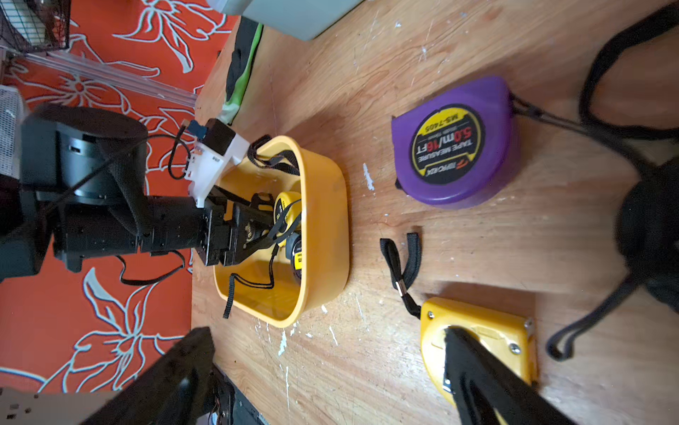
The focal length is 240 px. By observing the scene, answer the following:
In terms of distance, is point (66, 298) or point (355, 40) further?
point (66, 298)

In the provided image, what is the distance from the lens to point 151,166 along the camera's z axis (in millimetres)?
759

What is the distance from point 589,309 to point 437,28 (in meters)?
0.192

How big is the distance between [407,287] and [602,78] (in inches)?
6.16

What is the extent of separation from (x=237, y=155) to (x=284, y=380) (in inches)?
11.15

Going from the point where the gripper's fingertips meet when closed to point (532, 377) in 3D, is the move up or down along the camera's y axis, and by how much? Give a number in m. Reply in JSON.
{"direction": "down", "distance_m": 0.029}

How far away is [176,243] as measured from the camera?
25.6cm

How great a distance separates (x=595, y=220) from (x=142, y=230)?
332mm

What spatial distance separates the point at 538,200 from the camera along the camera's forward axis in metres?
0.134

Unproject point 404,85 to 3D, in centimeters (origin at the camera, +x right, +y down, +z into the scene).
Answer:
(6.1, -9.6, 20.1)

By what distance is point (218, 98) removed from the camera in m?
0.616

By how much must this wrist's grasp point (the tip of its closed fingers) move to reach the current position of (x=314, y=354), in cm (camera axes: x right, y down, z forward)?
(-2.1, 10.8, 18.0)

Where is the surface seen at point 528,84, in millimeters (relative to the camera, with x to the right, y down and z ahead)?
(115, -67, 139)

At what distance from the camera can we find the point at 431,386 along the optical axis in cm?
17.4

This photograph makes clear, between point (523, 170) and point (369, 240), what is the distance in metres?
0.124

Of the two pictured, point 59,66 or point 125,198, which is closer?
point 125,198

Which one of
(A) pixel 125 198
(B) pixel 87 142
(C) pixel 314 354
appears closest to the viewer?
(B) pixel 87 142

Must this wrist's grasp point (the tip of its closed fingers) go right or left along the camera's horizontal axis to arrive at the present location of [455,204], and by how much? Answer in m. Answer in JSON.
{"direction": "right", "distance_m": 0.072}

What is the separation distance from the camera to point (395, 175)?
0.205 metres

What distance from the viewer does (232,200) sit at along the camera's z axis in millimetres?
296

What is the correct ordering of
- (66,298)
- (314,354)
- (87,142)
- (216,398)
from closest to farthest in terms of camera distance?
(87,142), (314,354), (216,398), (66,298)

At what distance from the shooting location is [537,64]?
136 millimetres

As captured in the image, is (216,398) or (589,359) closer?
(589,359)

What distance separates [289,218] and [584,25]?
0.253m

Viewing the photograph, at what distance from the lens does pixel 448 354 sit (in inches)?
4.01

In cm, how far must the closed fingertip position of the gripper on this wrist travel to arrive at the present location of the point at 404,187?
10.2

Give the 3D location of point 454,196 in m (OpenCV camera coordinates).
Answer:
(0.069, -0.006, 0.134)
